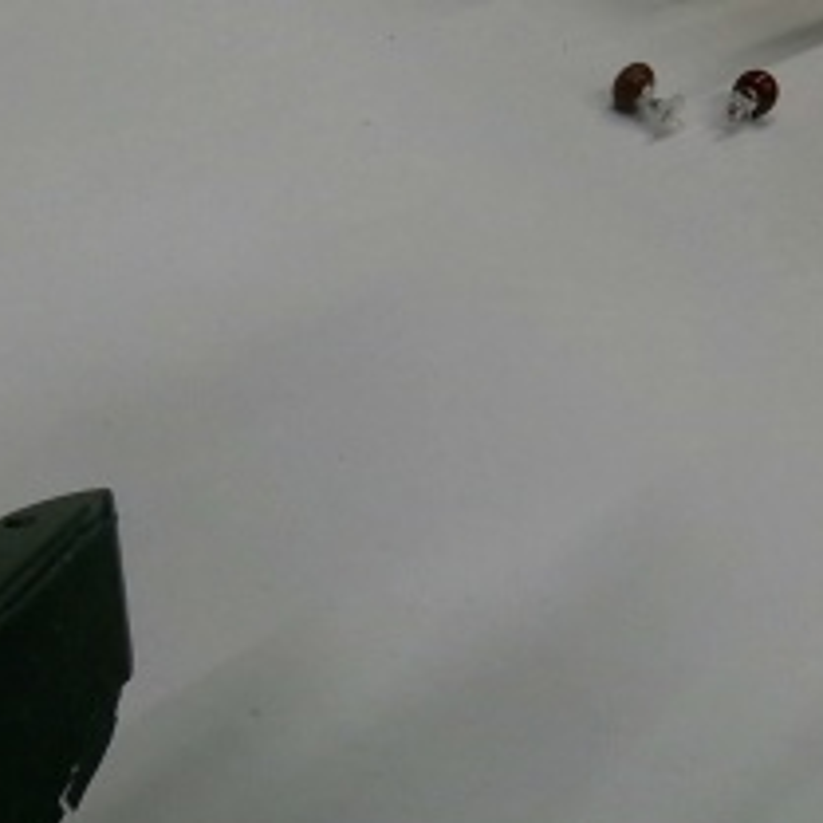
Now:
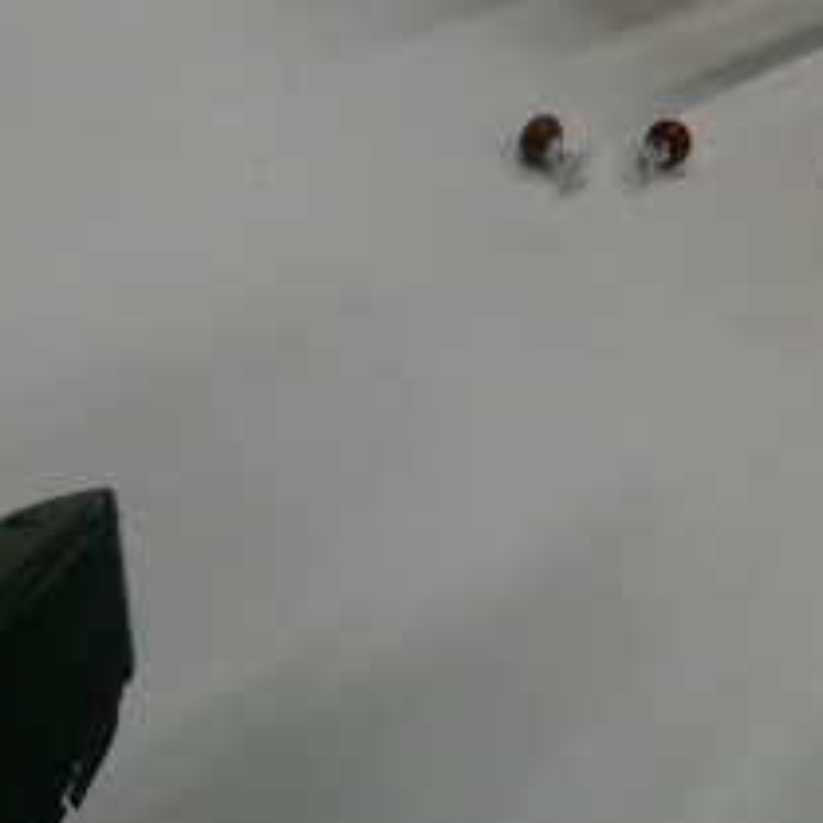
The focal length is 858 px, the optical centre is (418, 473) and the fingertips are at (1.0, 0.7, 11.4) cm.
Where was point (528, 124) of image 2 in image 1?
[622, 71]
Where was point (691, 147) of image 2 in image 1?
[777, 97]
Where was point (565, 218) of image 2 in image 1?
[653, 165]
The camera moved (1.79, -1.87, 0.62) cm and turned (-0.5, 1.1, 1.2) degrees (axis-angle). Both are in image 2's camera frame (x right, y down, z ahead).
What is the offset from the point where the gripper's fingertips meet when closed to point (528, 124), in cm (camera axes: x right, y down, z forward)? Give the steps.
In image 1: (622, 71)
Lens distortion: small
Without the rotation = (622, 71) rotated by (0.5, -1.1, -1.2) degrees = (597, 60)
Parallax in x = 597 - 528 = 69 px
Pixels from centre = 597 - 418 = 179 px
Depth = (focal length · move right - pixels from centre · move ahead) / parallax = (858 · 1.79 - 179 · 0.62) / 69 = (1535.82 - 110.98) / 69 = 1424.84 / 69 = 20.6 cm
Right of the camera = (x - centre x) · depth / focal length = (528 - 418) · 20.6 / 858 = 2.6 cm
Down from the camera = (y - centre y) · depth / focal length = (124 - 473) · 20.6 / 858 = -8.4 cm
From the fingertips = (right, down, depth) - fingertips = (2.6, -8.4, 20.6) - (1.0, 0.7, 11.4) = (1.6, -9.1, 9.2) cm
Between the fingers? no
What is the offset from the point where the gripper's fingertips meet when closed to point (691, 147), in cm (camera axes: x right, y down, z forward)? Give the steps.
In image 1: (777, 97)
Lens distortion: small
Without the rotation = (777, 97) rotated by (0.5, -1.1, -1.2) degrees = (751, 84)
Parallax in y = 84 - 147 = -63 px
Pixels from centre = 84 - 473 = -389 px
Depth = (focal length · move down - pixels from centre · move ahead) / parallax = (858 · (-1.87) - (-389) · 0.62) / (-63) = (-1604.46 - (-241.18)) / (-63) = -1363.28 / (-63) = 21.6 cm
Right of the camera = (x - centre x) · depth / focal length = (691 - 418) · 21.6 / 858 = 6.9 cm
Down from the camera = (y - centre y) · depth / focal length = (147 - 473) · 21.6 / 858 = -8.2 cm
From the fingertips = (right, down, depth) - fingertips = (6.9, -8.2, 21.6) - (1.0, 0.7, 11.4) = (5.9, -8.9, 10.2) cm
Between the fingers? no
